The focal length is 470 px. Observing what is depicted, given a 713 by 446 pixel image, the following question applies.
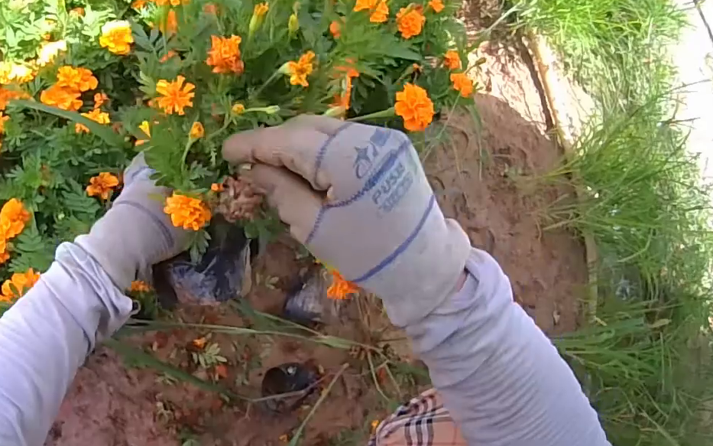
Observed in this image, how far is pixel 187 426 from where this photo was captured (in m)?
0.586

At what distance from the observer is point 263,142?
226 millimetres

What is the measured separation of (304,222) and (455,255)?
0.259 feet

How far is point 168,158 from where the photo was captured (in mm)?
267

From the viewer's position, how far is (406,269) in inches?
8.91

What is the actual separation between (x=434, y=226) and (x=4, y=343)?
0.274 meters

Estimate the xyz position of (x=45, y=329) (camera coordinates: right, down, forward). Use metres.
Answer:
(-0.197, 0.067, 0.249)

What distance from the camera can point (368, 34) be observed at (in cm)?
49.6

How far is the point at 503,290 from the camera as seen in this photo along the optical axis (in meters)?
0.251

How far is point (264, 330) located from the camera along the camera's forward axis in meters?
0.651

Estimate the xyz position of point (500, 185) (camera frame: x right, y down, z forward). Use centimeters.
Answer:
(27.7, -7.4, 86.7)

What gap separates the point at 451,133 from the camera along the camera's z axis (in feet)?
2.813

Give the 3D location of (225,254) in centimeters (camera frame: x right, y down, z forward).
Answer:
(-10.1, 2.4, 35.5)

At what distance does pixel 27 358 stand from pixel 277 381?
1.336ft

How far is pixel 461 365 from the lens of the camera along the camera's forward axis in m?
0.252
